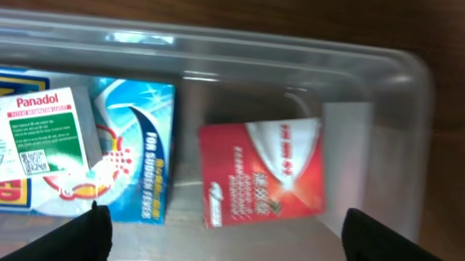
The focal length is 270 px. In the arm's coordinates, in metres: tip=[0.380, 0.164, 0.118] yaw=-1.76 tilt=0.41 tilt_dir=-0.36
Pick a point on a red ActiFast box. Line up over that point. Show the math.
Red ActiFast box: pixel (262, 156)
Where the gripper would land: (217, 180)
Gap right in the picture ≈ 0.031 m
Gap up in the picture ≈ 0.016 m
Picture right, in the arm's axes = (cos(yaw), sin(yaw)) = (cos(-1.76), sin(-1.76)) = (-0.188, -0.982)
Picture up, in the arm's axes = (-sin(yaw), cos(yaw)) = (0.982, -0.188)
Move = gap right · picture right + gap up · picture up = 0.031 · (-0.188, -0.982) + 0.016 · (0.982, -0.188) = (0.010, -0.033) m
Target = tip + move = (0.380, 0.164) + (0.010, -0.033) = (0.390, 0.131) m
Distance to move = √(0.010² + (-0.033)²) = 0.034 m
Lined up to begin with (within 0.02 m)? 0.034 ≥ 0.02, so no
